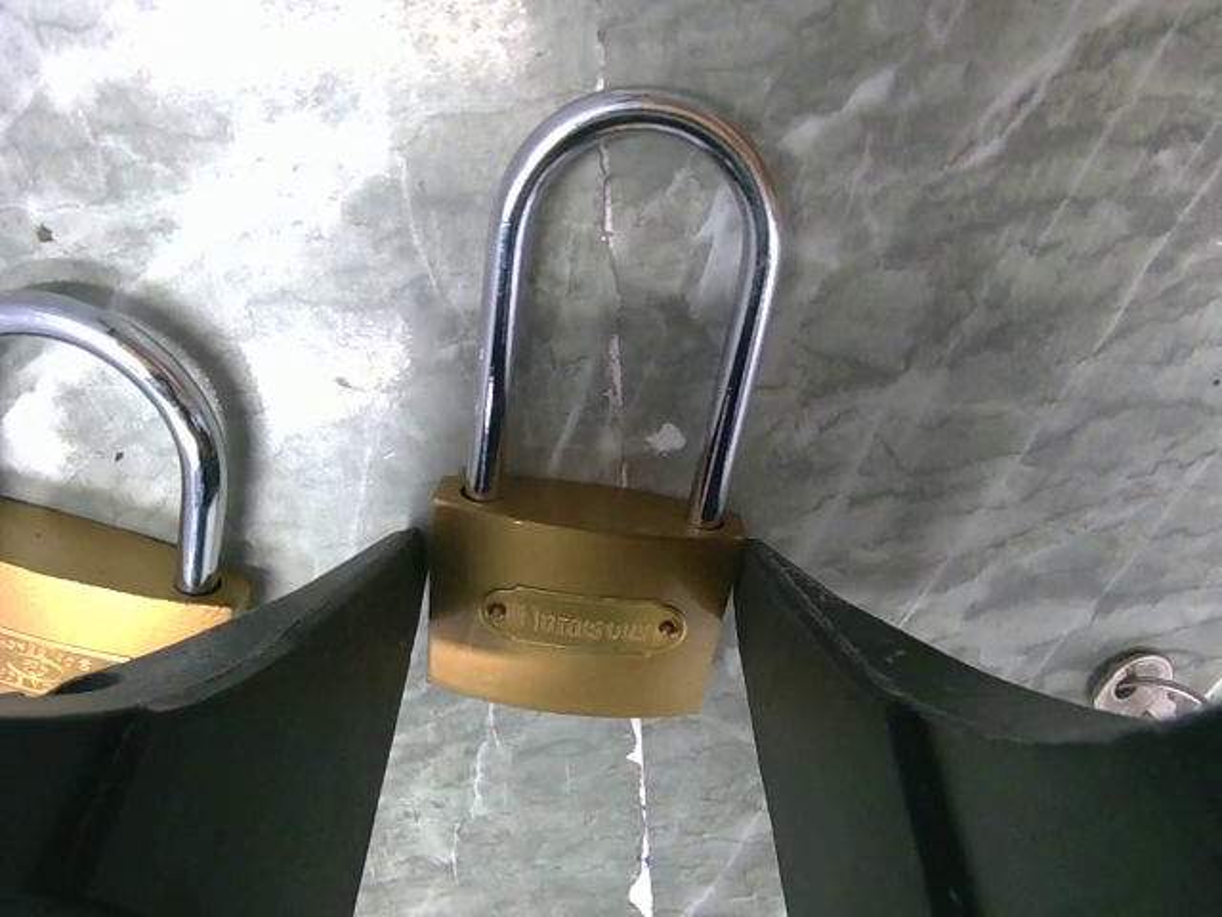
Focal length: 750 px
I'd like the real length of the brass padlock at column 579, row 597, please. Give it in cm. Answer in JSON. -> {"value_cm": 11.2}
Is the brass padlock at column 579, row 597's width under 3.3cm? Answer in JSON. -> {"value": false}
